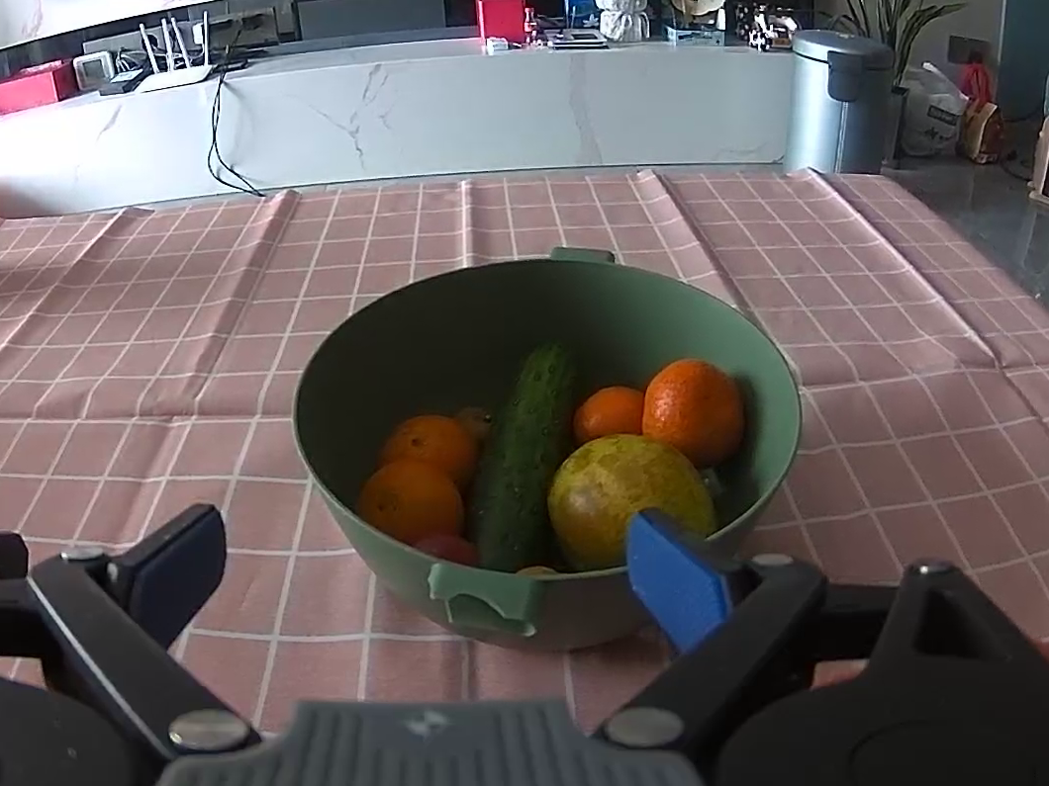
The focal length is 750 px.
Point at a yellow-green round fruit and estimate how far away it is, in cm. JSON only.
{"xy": [614, 479], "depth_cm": 25.4}
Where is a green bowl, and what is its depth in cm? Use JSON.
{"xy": [442, 345], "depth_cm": 35.3}
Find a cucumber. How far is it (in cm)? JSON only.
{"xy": [530, 434], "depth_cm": 30.8}
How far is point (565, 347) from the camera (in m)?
0.36
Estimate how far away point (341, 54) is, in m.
1.79
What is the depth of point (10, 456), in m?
0.38
